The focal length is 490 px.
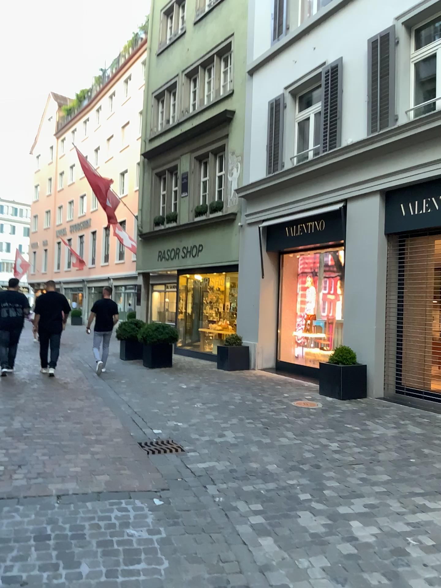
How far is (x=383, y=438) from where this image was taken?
490cm

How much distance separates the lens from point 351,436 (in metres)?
4.94

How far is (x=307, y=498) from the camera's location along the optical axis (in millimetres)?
3418

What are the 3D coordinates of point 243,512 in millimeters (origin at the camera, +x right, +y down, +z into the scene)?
(155, 1456, 3164)

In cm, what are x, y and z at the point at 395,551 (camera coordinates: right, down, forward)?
(98, 147, 272)

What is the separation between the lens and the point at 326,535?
2887 mm

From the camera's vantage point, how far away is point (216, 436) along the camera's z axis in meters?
4.88

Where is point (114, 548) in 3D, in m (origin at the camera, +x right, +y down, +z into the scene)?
(-0.56, 1.39, 2.59)

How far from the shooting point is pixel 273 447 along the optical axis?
14.9 feet

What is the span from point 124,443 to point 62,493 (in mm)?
1285

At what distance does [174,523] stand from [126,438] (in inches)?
73.6

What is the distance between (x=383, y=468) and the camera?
4.08 meters

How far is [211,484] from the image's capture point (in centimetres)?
363

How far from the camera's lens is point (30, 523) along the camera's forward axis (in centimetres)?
281
